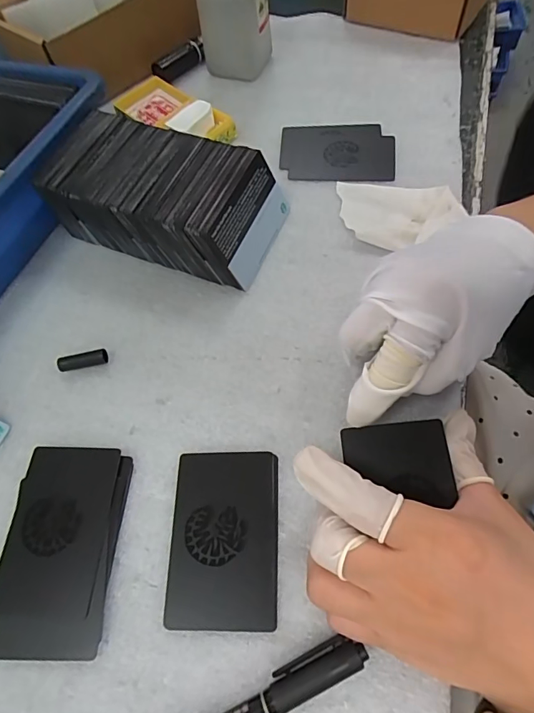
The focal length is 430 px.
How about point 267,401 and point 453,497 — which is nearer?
point 453,497

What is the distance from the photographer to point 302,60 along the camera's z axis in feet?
1.42

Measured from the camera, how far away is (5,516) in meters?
0.24

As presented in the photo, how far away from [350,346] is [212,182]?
149mm

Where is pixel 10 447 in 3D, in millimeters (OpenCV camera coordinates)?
(-155, 55, 262)

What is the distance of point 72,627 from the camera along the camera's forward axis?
0.693 feet

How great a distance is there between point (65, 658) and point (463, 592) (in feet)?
0.60

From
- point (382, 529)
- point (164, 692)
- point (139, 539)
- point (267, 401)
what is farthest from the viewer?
point (267, 401)

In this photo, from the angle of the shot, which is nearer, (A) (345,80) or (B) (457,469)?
(B) (457,469)

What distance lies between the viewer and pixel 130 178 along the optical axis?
0.30m

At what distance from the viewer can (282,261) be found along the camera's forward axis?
1.040 ft

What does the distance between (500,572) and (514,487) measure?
20.5 centimetres

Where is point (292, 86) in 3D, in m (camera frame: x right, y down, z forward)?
(0.024, -0.255, 0.410)

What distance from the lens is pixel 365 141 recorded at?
0.37 m

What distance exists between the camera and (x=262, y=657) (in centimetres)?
20.3

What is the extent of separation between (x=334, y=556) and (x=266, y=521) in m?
0.06

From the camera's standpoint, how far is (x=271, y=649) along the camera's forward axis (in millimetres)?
204

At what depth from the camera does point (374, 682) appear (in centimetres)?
19.5

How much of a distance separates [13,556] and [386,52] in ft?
1.67

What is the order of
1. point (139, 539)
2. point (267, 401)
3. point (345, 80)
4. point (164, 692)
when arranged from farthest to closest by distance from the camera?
1. point (345, 80)
2. point (267, 401)
3. point (139, 539)
4. point (164, 692)

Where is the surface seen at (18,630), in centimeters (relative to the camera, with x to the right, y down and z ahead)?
(-12.2, 13.4, 21.3)

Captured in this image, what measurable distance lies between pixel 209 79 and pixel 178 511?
400 mm

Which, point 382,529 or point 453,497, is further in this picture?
point 453,497
